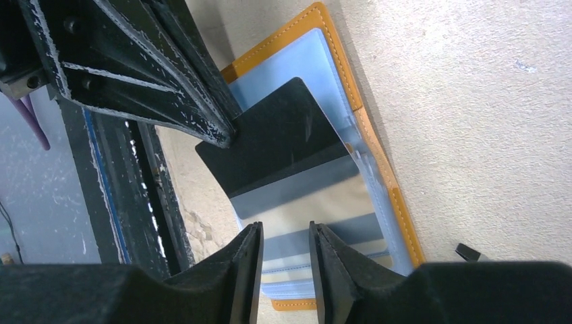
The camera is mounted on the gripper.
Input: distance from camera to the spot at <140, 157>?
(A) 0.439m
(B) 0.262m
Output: (B)
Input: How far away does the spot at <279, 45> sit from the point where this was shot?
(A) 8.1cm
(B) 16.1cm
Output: (B)
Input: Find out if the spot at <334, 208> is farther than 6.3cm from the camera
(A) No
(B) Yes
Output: (B)
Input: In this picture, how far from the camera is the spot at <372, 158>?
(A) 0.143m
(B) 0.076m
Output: (A)
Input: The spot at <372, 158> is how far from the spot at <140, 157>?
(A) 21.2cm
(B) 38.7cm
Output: (A)
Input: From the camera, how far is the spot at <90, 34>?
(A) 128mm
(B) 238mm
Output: (A)
